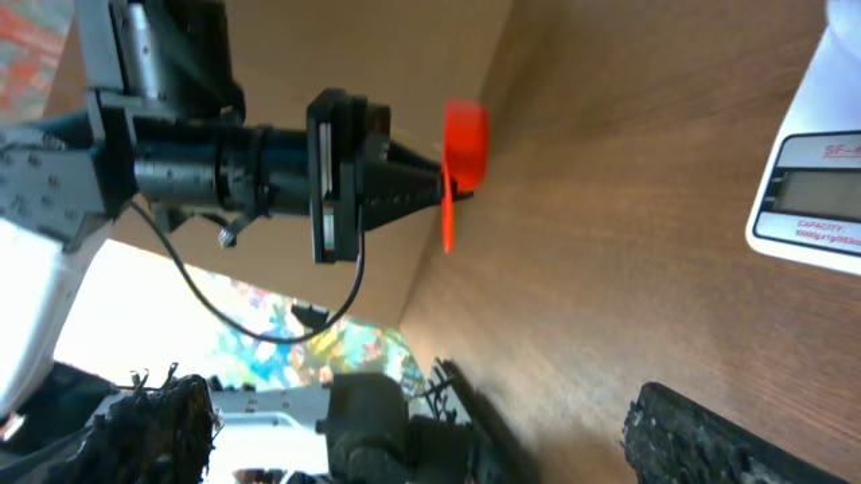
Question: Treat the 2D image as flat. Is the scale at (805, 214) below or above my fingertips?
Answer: above

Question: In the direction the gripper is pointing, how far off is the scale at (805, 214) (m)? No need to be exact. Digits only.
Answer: 0.13

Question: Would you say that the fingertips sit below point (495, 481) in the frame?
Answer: no

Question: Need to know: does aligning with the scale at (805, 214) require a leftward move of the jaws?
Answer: no

